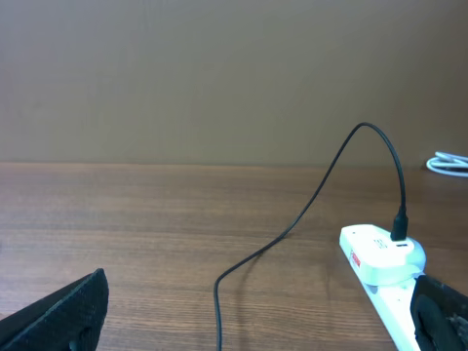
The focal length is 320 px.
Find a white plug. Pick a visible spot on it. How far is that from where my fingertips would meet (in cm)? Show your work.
Where the fingertips would meet: pixel (259, 290), depth ≈ 9.5 cm
White plug: pixel (387, 262), depth ≈ 30.3 cm
Forward = object depth - fingertip depth = 30.3 - 9.5 = 20.8 cm
Right of the fingertips ≈ 12.3 cm
Down from the fingertips ≈ 5.0 cm
Total distance = √(forward² + right² + down²) = √(20.8² + 12.3² + 5.0²) = 24.7 cm
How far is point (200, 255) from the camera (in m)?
0.39
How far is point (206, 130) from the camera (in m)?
0.61
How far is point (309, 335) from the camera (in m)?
0.29
